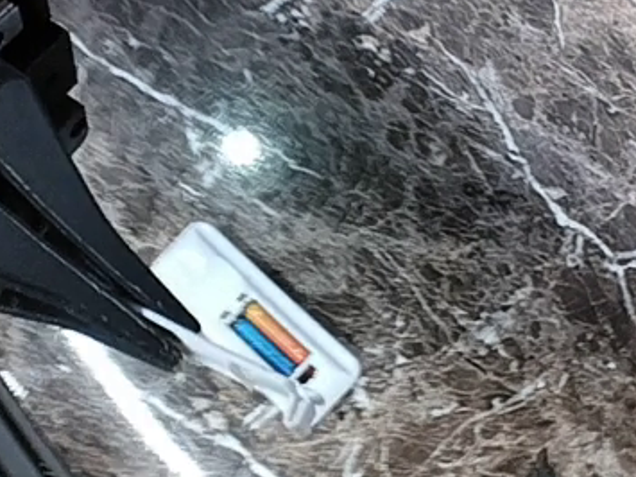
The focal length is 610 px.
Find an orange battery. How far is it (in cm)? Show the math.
Pixel: (257, 314)
Edge pixels: (247, 306), (304, 360)
Apparent size = √((304 - 247)² + (360 - 306)²) = 79 px
True size ≈ 4.4 cm
Depth = focal length × true size / apparent size = 610 × 4.4 / 79 = 34.0 cm
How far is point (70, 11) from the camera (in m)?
0.43
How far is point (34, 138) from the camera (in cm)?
12.9
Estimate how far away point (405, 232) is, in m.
0.36
